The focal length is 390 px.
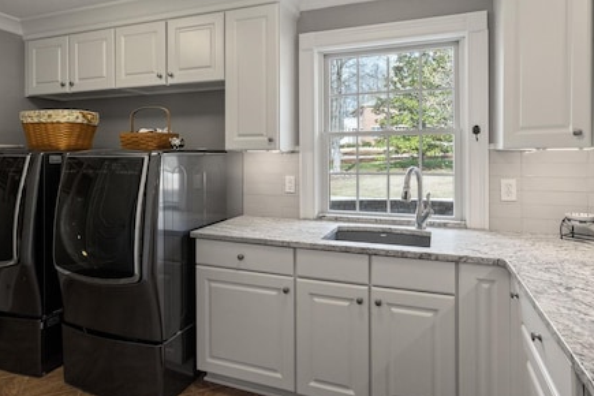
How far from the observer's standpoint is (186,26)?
2.41 meters

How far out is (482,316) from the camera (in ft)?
5.80

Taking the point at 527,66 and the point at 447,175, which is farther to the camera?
the point at 447,175

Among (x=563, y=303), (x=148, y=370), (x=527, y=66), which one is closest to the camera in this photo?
(x=563, y=303)

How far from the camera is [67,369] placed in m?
2.28

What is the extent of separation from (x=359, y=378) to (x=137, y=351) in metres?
1.16

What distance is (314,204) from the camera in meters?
2.63

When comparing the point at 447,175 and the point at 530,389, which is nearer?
the point at 530,389

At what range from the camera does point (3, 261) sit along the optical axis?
225cm

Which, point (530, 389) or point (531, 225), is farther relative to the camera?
point (531, 225)

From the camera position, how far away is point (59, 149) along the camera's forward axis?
2474 mm

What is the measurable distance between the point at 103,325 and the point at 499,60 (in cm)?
253

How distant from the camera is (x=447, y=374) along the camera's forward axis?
1.85 metres

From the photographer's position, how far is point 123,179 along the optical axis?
6.54 ft

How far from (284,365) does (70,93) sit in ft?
8.21

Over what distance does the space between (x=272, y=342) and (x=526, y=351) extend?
1175 millimetres

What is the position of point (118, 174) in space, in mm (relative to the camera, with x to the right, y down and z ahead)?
(-953, -132, 2008)

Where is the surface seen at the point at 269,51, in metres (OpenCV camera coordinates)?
(-0.17, -0.90, 2.28)

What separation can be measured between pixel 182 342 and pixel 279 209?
39.8 inches

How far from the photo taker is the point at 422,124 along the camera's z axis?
98.4 inches

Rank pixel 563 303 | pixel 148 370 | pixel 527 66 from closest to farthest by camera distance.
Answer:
pixel 563 303, pixel 527 66, pixel 148 370

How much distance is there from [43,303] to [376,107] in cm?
242

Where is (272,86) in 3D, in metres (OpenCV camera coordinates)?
(-0.15, -0.69, 2.30)
